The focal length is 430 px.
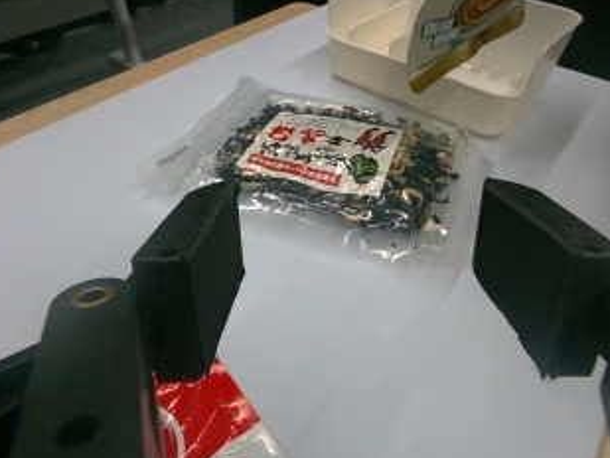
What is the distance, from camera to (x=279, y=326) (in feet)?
0.896

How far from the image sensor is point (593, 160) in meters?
0.396

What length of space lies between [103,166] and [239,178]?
0.429 feet

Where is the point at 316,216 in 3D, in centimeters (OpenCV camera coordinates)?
(0.9, -0.9, 32.1)

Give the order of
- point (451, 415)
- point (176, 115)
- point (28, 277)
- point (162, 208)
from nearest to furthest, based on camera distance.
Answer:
point (451, 415) → point (28, 277) → point (162, 208) → point (176, 115)

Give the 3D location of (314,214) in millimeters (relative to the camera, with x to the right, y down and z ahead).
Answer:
(8, -11, 322)

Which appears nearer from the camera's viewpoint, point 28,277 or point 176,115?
point 28,277

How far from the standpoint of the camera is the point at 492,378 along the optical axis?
9.80 inches

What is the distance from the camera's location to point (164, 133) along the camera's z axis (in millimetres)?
420

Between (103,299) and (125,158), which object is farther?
(125,158)

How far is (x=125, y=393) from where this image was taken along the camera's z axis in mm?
55

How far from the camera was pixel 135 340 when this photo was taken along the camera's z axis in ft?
0.210

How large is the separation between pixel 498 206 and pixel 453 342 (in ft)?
0.636

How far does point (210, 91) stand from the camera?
1.564 feet

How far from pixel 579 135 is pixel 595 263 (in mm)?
438

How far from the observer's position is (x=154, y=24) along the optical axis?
7.387 feet

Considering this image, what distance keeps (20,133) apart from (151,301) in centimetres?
45.8

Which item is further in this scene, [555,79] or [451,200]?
[555,79]

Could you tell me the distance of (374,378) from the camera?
0.818 feet

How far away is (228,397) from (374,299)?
4.39 inches

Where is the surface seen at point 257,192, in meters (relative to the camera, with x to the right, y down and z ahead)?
(-0.036, -0.028, 0.335)

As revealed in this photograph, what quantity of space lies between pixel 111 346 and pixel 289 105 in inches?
15.48

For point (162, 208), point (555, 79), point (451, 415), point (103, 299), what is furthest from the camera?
point (555, 79)
